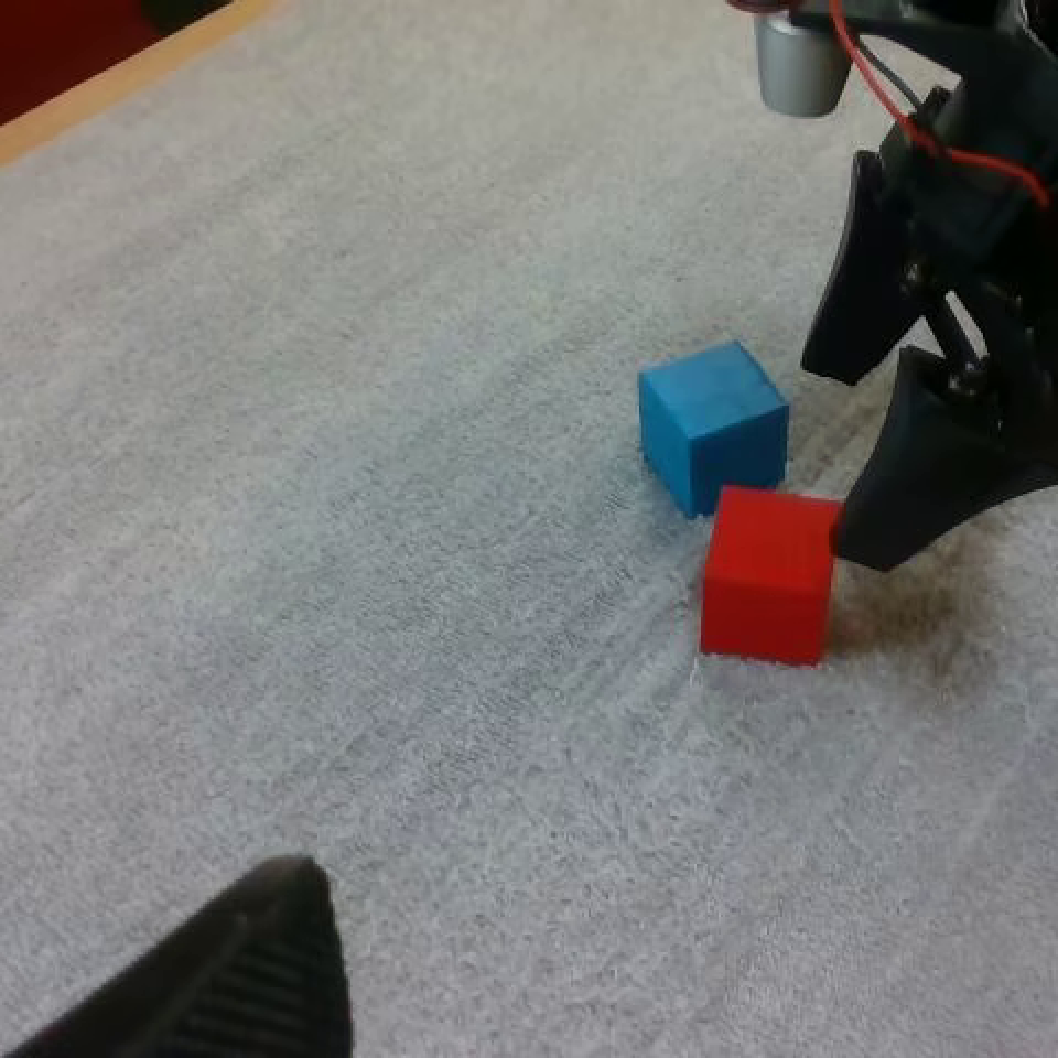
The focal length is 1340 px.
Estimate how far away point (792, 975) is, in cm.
35.2
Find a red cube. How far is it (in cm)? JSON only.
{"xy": [770, 576], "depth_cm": 40.8}
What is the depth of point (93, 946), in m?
0.364
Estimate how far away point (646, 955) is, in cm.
35.7
